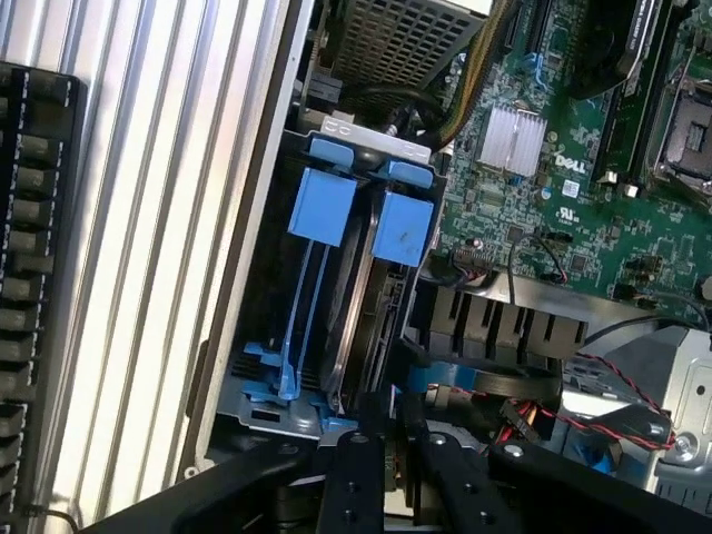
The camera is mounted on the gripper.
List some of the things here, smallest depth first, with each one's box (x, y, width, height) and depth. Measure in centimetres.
1. silver heat sink: [333, 0, 160, 87], 19.7 cm
2. silver heat sink: [478, 106, 69, 71], 31.6 cm
3. green motherboard: [436, 0, 276, 300], 35.3 cm

